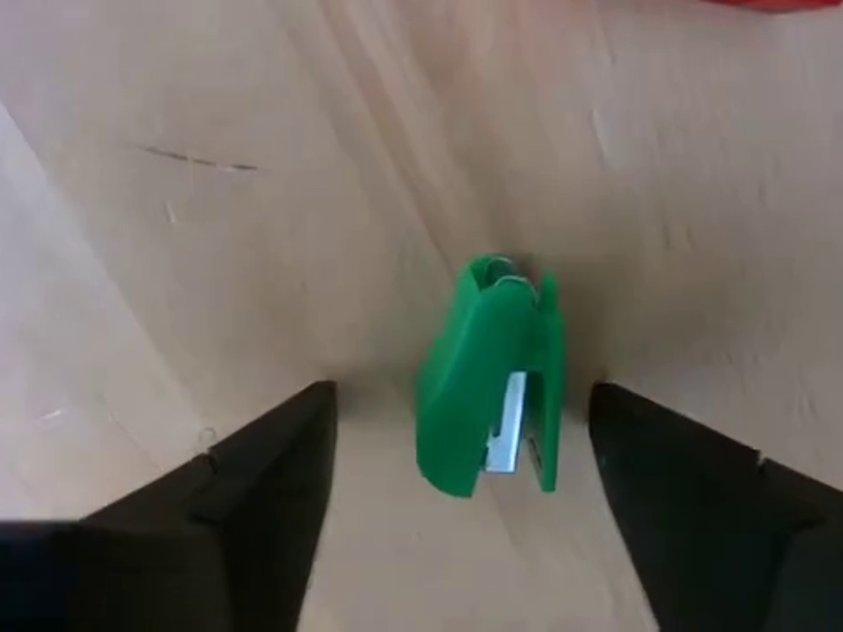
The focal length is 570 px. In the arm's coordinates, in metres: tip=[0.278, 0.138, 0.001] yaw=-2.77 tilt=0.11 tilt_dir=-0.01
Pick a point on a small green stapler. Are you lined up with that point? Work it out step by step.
Small green stapler: at (489, 378)
Going straight down, the gripper lands at: (472, 419)
Offset right in the image ~ 0.002 m
Offset up in the image ~ 0.014 m
Image right, in the arm's axes = (cos(yaw), sin(yaw)) = (cos(-2.77), sin(-2.77)) = (-0.932, -0.363)
Image up, in the arm's axes = (-sin(yaw), cos(yaw)) = (0.363, -0.932)
Move = offset right * image right + offset up * image up = 0.002 * (-0.932, -0.363) + 0.014 * (0.363, -0.932) = (0.003, -0.014) m
Target = tip + move = (0.278, 0.138) + (0.003, -0.014) = (0.281, 0.124) m
Length of the move = sqrt(0.003**2 + (-0.014)**2) = 0.014 m
Lined up (within 0.02 m)? 0.014 < 0.02, so yes
